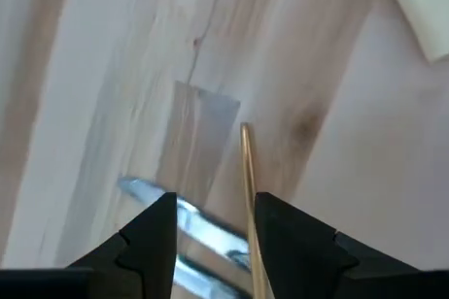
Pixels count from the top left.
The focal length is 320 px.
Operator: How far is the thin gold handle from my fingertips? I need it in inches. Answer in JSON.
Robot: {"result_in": 2.8}
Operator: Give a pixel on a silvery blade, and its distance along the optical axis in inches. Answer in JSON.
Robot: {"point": [199, 224], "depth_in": 7.4}
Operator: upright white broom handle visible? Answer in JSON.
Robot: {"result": false}
